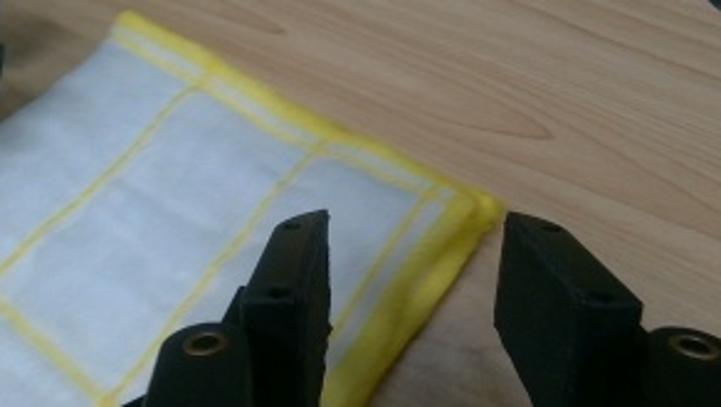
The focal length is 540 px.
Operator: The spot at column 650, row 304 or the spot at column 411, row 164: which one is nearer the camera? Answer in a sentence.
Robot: Looking at the spot at column 650, row 304 and the spot at column 411, row 164, what sits nearer the lens is the spot at column 650, row 304.
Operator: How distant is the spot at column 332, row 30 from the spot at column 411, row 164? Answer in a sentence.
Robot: The spot at column 411, row 164 and the spot at column 332, row 30 sit about 2.6 inches from each other.
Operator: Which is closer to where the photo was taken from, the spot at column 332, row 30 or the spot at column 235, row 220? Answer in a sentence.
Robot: Between the spot at column 332, row 30 and the spot at column 235, row 220, the lens is nearest to the spot at column 235, row 220.
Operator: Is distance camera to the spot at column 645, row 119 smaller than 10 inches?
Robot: Yes.
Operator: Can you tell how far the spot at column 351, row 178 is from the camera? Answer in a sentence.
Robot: From where the picture was taken, the spot at column 351, row 178 is about 6.0 inches away.
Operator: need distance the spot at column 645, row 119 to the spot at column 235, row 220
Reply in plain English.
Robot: Straight-line distance, the spot at column 645, row 119 to the spot at column 235, row 220: 4.9 inches.
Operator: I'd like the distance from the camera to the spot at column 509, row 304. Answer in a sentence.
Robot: From the lens, the spot at column 509, row 304 is about 3.7 inches away.
